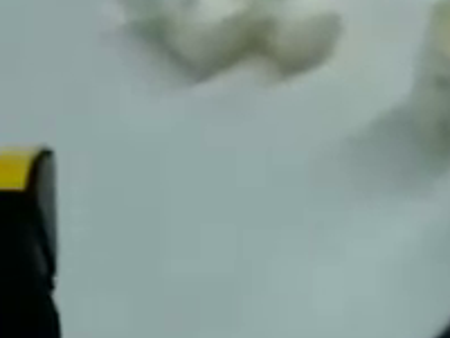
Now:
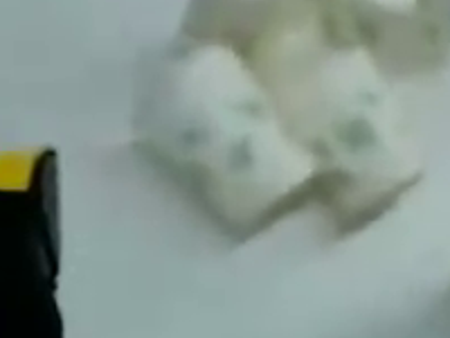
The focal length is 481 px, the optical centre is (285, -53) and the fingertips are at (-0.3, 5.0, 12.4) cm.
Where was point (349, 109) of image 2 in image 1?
out of view
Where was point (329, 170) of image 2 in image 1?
[263, 16]
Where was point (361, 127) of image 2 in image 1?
out of view
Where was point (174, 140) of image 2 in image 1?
[144, 4]
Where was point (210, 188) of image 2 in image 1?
[169, 33]
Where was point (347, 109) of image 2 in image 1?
out of view
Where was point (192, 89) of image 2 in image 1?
out of view
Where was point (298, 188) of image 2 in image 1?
[235, 23]
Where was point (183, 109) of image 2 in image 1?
out of view
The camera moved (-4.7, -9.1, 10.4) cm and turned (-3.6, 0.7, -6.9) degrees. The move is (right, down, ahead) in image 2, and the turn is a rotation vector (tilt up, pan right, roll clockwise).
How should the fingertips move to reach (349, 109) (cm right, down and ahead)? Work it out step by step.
Match in image 1: out of view, so can't triangulate
Depth by eye ≈ 24.5 cm
Right of the camera ≈ 3.4 cm
Down from the camera ≈ 8.6 cm
Offset = (right, down, depth) − fingertips = (3.4, 8.6, 24.5) − (-0.3, 5.0, 12.4) = (3.7, 3.6, 12.1) cm
If I closed now, would that point be between the fingertips? no
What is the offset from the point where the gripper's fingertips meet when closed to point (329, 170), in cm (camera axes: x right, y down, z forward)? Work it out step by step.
Match in image 1: (263, 16)
Lens distortion: too large to triangulate
Depth by eye ≈ 23.3 cm
Right of the camera ≈ 2.3 cm
Down from the camera ≈ 11.7 cm
Offset = (right, down, depth) − fingertips = (2.3, 11.7, 23.3) − (-0.3, 5.0, 12.4) = (2.6, 6.7, 10.9) cm
If I closed now, would that point be between the fingertips? no
